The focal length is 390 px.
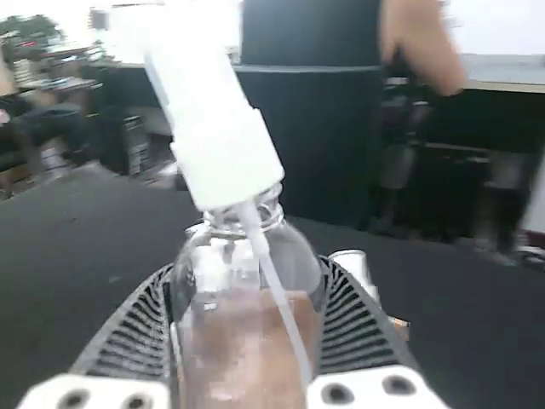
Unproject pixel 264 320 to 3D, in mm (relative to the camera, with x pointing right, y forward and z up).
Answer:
(-1, 111, -35)

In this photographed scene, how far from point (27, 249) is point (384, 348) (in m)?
0.524

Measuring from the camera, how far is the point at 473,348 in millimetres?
335

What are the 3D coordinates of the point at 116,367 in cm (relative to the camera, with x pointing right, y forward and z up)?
(-3.3, 8.5, -3.7)

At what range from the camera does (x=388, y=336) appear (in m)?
0.092

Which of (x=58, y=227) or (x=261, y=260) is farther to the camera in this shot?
(x=58, y=227)

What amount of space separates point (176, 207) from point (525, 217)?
158.9cm

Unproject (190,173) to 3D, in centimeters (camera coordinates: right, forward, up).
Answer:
(-2.0, 10.2, 0.7)

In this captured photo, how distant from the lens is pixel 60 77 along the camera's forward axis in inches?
86.30

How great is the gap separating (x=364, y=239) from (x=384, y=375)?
40.6 cm

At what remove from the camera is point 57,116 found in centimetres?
182.5

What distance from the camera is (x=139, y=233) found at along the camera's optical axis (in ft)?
1.663

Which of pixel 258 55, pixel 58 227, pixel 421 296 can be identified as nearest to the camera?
pixel 421 296

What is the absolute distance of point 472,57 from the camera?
176.6 centimetres

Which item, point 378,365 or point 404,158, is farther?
point 404,158

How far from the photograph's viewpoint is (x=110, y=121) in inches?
86.93

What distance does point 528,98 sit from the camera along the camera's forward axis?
147.2 centimetres

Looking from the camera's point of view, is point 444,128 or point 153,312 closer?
point 153,312

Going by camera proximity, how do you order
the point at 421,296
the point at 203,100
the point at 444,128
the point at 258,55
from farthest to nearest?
1. the point at 444,128
2. the point at 258,55
3. the point at 421,296
4. the point at 203,100

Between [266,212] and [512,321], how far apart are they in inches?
13.84

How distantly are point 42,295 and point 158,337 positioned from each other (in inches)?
15.45

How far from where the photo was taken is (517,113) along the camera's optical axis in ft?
4.997

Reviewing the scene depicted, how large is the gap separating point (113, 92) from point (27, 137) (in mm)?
655
